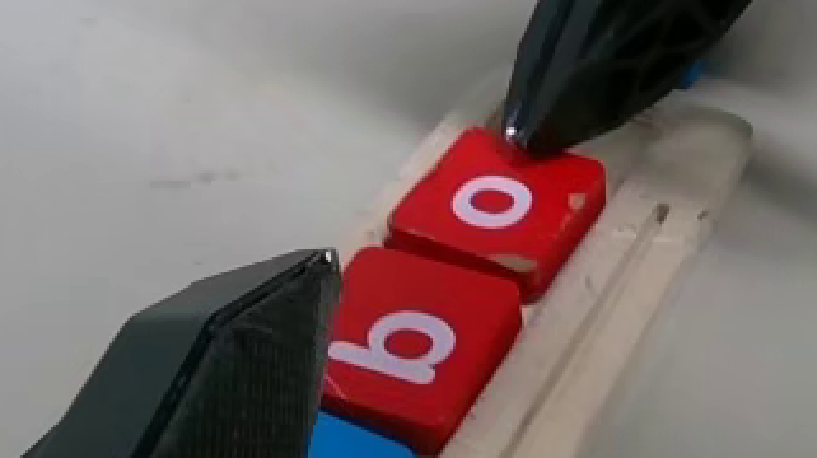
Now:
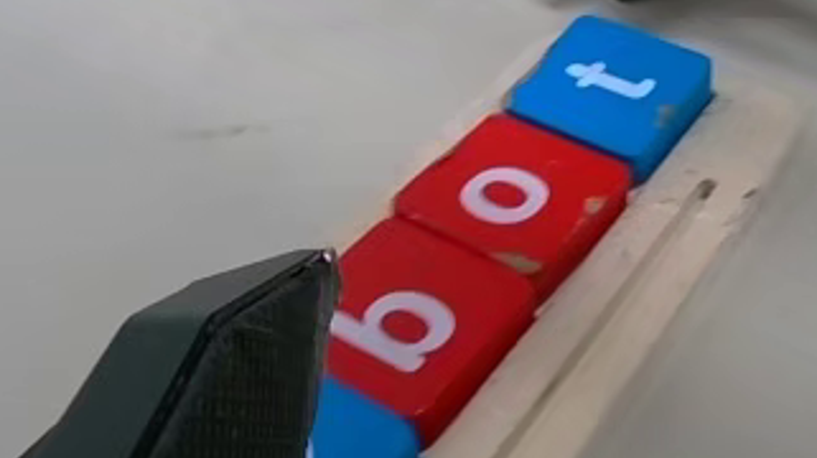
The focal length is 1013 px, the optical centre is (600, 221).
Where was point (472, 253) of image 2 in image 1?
[451, 294]
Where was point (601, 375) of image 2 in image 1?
[582, 406]
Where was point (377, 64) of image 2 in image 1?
[347, 107]
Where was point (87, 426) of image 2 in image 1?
on the gripper
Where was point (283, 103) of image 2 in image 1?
[257, 149]
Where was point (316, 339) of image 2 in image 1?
on the gripper
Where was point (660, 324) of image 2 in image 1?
[635, 353]
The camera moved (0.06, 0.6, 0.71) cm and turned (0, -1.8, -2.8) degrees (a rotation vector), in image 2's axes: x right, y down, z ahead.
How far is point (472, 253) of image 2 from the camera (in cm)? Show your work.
In image 1: (451, 294)
Lens distortion: small
With the camera's turn undone = (451, 294) rotated by (0, 1.8, 2.8) degrees = (480, 287)
Parallax in y = 287 - 253 = 34 px
Pixels from centre = 287 - 221 = 66 px
Depth = (focal length · move down - pixels from centre · move ahead) / parallax = (1013 · 0.6 - 66 · 0.71) / 34 = (607.8 - 46.86) / 34 = 560.94 / 34 = 16.5 cm
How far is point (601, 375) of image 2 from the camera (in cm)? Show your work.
In image 1: (582, 406)
Lens distortion: small
With the camera's turn undone = (582, 406) rotated by (0, 1.8, 2.8) degrees = (605, 406)
Parallax in y = 406 - 375 = 31 px
Pixels from centre = 406 - 221 = 185 px
Depth = (focal length · move down - pixels from centre · move ahead) / parallax = (1013 · 0.6 - 185 · 0.71) / 31 = (607.8 - 131.35) / 31 = 476.45 / 31 = 15.4 cm
